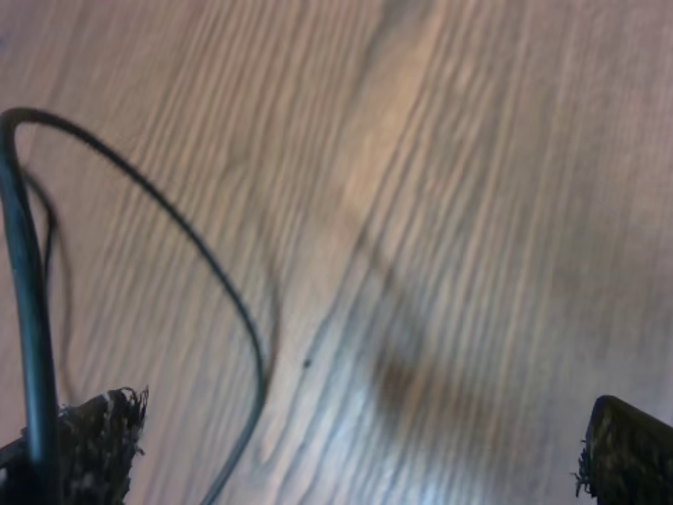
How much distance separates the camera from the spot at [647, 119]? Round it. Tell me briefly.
In camera coordinates, the spot at [647, 119] has a depth of 0.19 m.
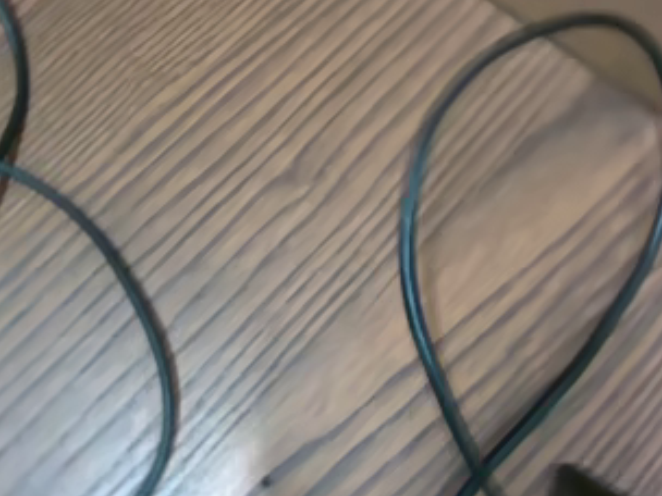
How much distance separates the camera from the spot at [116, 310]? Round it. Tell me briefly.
In camera coordinates, the spot at [116, 310] has a depth of 0.26 m.
